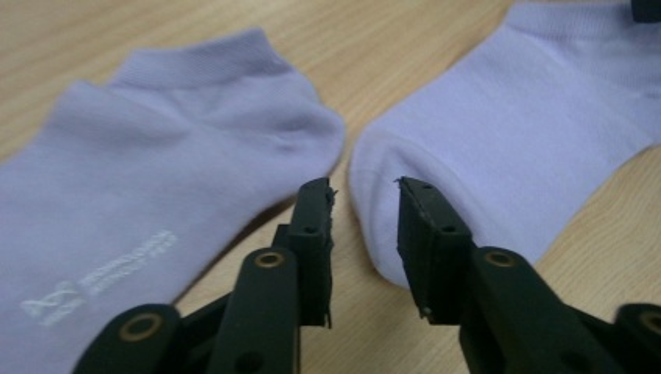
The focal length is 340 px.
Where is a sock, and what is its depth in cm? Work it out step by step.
Location: (516, 131)
Opposite edges: (453, 68), (573, 214)
Size in the image = sqrt((573 - 453)^2 + (214 - 68)^2) = 189 px
Real size: about 8.0 cm
Depth = focal length * real size / size in the image = 340 * 8.0 / 189 = 14.4 cm
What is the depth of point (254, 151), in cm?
13.2
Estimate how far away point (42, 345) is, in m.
0.10
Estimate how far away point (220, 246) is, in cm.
11.8
